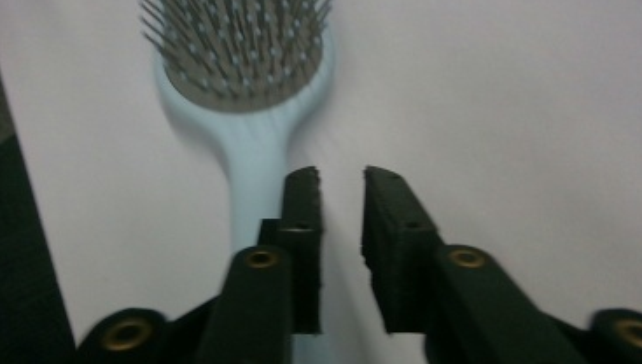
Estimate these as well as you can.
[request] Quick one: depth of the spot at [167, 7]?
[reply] 0.140 meters.
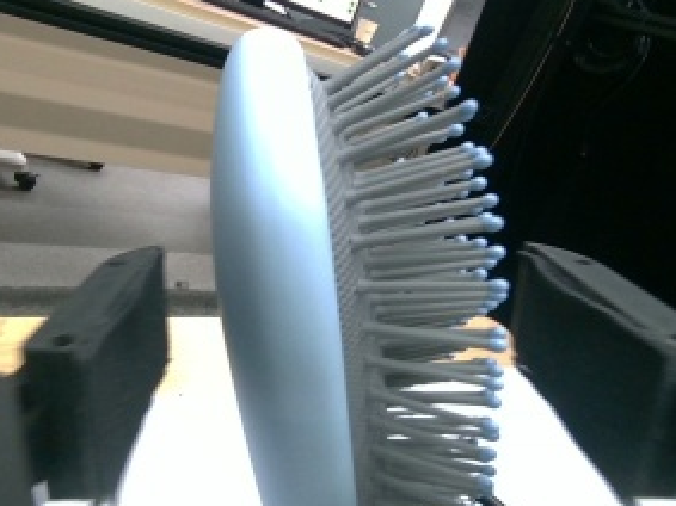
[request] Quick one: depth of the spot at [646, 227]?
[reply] 1.230 meters.
